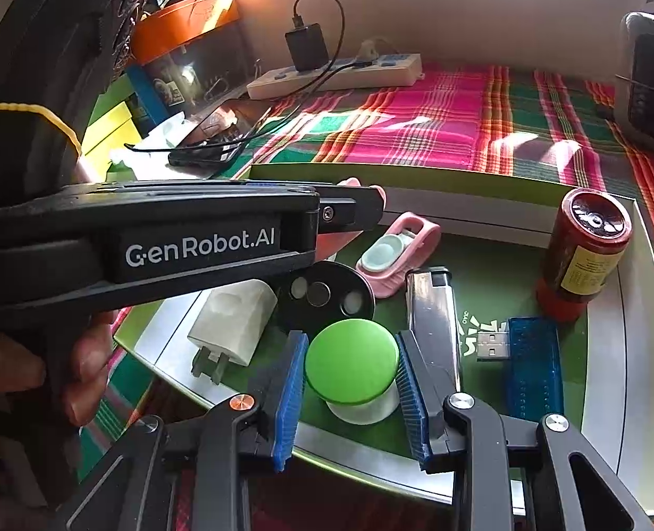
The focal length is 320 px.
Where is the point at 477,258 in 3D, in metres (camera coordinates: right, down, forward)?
(0.078, -0.004, 0.156)

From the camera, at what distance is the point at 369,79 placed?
0.35m

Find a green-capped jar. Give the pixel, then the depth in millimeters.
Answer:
[352,361], 108 millimeters

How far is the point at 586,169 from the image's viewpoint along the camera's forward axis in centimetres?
17.8

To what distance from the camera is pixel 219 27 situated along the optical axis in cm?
45.6

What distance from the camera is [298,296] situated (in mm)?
149

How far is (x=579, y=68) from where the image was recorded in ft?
0.92

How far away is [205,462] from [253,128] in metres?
0.35

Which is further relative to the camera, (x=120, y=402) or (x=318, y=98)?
(x=318, y=98)

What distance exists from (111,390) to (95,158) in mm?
424

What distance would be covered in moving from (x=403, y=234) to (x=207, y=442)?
127 millimetres

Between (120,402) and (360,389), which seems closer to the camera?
(360,389)

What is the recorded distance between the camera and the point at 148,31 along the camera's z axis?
1.220 feet

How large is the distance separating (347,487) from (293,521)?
0.03 meters

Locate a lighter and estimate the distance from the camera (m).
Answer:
[432,317], 0.131 m

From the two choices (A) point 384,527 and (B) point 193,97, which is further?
(B) point 193,97

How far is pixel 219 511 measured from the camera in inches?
1.78

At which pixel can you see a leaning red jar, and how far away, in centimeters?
(585, 253), 8.6 centimeters

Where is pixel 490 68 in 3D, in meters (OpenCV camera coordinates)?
(0.221, -0.272, 0.342)

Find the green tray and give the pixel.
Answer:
(649, 379)

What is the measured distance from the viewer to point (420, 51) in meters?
0.40
